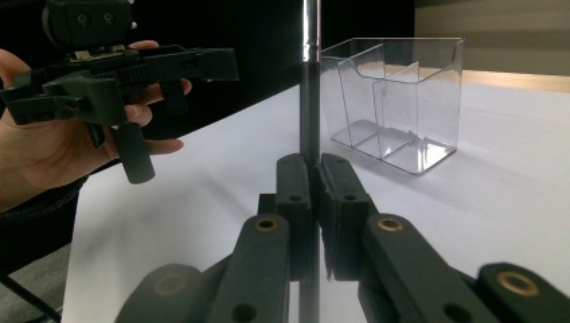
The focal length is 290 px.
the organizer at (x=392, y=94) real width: 12.4 cm
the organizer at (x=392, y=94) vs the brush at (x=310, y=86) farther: the organizer
